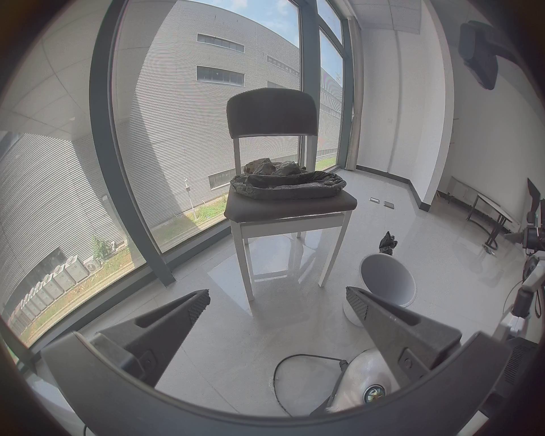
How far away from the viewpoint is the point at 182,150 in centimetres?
62.6

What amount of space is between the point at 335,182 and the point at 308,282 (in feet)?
1.579

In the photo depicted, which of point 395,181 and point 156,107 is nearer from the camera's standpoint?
point 156,107

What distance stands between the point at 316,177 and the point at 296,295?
49.9cm

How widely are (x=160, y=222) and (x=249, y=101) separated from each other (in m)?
0.713

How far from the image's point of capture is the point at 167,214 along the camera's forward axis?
0.671 meters

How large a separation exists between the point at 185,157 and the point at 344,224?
784 mm

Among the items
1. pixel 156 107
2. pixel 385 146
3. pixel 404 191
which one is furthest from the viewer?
pixel 385 146

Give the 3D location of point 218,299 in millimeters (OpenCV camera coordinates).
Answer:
(-243, 356, 576)

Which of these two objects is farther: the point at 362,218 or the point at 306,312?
the point at 362,218

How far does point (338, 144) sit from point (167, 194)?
2.735m

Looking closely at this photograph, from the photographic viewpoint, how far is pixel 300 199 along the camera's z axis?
0.373 metres

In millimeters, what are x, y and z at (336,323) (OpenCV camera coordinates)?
(253, 419, 484)

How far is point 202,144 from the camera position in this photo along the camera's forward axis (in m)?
0.698

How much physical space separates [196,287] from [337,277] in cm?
69.7

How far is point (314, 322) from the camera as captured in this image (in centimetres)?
49.5

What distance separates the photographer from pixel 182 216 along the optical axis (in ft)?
2.436

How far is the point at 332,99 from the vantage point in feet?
5.464

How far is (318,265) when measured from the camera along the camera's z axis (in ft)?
2.449

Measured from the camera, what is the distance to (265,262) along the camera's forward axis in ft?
2.517

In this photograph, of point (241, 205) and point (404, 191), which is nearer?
point (241, 205)

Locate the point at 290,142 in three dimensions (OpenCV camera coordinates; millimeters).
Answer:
(168, -730, 1299)

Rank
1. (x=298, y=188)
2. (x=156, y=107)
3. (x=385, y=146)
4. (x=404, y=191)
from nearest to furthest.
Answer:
(x=298, y=188) → (x=156, y=107) → (x=404, y=191) → (x=385, y=146)
